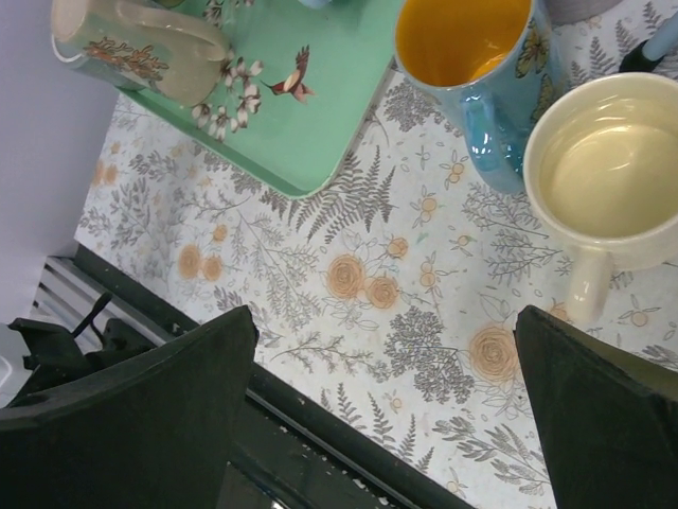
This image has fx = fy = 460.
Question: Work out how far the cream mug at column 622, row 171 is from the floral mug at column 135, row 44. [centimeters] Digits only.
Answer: 45.6

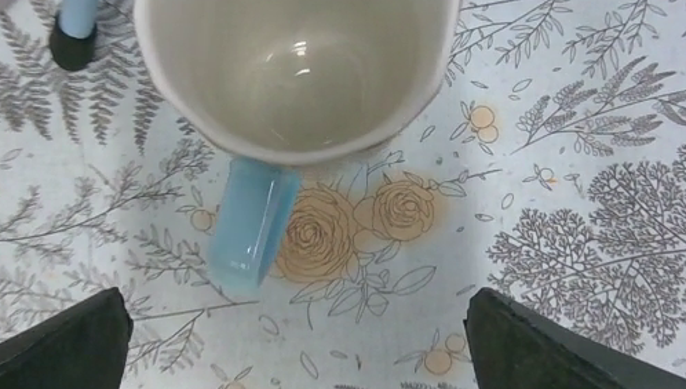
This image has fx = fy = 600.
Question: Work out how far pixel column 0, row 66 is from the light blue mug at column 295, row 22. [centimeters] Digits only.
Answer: 13.5

